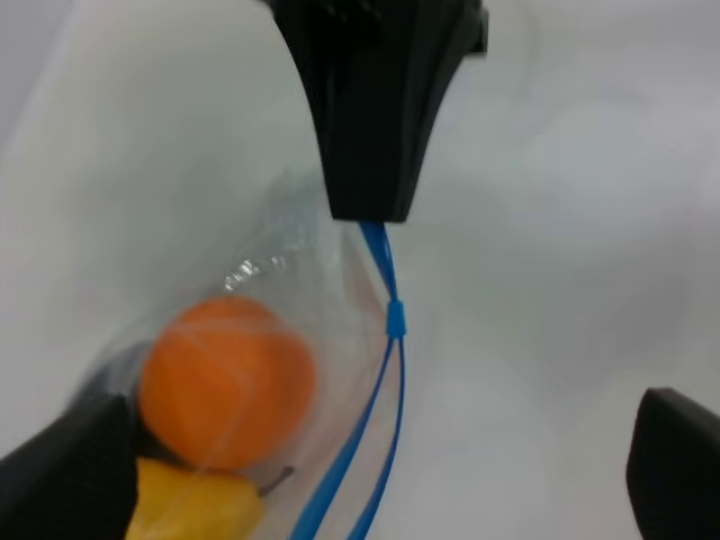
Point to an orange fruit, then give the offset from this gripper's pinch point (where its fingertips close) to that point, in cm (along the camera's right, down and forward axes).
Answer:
(226,384), offset (-6.6, 1.9, 18.1)

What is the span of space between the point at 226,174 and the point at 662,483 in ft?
1.221

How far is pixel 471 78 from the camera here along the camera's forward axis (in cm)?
40.5

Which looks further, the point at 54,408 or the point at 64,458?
the point at 54,408

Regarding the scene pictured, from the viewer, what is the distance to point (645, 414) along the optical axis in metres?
0.116

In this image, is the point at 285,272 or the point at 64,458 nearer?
the point at 64,458

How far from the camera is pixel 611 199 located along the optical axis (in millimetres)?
343

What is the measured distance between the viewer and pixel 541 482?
0.301m

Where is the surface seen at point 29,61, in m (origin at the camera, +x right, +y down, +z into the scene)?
(-0.273, -0.173, 0.560)

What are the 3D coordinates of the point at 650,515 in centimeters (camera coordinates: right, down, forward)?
(4.8, 4.0, 11.5)

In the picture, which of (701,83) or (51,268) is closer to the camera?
(701,83)

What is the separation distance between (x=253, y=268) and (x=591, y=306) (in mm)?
191

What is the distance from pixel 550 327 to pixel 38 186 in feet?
1.266

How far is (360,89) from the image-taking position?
226mm

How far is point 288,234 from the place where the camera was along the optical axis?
15.93 inches

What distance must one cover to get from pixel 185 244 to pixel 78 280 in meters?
0.082

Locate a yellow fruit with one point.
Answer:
(197,507)

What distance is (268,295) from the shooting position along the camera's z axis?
39.2 centimetres

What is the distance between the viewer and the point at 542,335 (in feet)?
1.075
